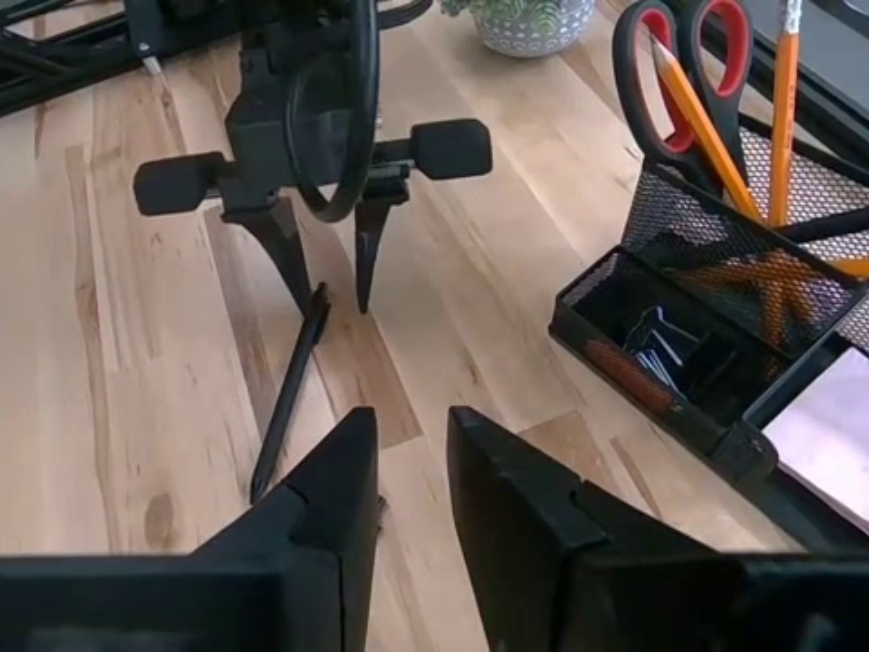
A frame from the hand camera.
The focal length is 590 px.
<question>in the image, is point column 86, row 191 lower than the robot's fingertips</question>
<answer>nope</answer>
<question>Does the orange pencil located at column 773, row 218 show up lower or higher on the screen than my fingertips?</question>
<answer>higher</answer>
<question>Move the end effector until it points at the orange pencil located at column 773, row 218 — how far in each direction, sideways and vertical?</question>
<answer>0.170 m right / 0.010 m up</answer>
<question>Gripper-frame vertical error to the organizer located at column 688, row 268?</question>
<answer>0.020 m down</answer>
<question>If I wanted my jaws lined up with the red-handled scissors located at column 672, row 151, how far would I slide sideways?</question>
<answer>0.127 m right</answer>
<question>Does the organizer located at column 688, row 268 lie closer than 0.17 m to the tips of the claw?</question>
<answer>nope</answer>
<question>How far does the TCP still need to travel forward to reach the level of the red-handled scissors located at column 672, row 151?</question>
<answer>approx. 0.179 m</answer>
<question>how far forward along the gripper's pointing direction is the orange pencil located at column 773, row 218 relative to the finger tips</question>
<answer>approx. 0.163 m</answer>
